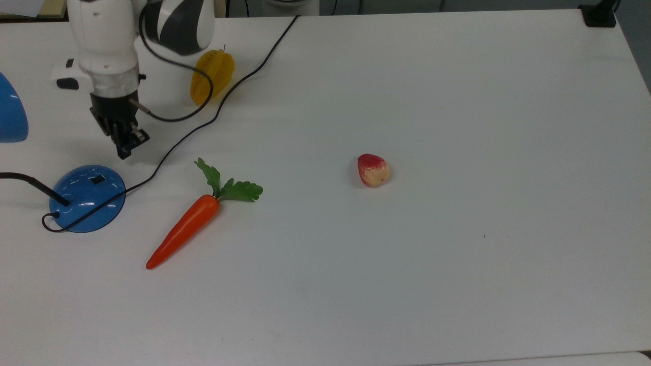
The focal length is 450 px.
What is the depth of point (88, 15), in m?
0.61
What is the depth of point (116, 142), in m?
0.85
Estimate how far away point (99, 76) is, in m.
0.69
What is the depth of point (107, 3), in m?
0.61
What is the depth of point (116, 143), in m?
0.85
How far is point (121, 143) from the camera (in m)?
0.83
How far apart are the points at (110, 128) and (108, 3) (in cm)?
26.9
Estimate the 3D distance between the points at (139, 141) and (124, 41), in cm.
19.6
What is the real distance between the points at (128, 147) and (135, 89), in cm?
13.3
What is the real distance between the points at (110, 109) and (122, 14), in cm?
17.5
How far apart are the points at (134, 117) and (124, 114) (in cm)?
2.5
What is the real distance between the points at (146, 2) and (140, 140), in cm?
23.6
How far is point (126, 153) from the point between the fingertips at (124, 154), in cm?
2.4
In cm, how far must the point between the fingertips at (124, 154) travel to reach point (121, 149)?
3.3
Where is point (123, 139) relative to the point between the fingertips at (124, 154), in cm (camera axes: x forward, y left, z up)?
-5.2, -2.2, 2.5
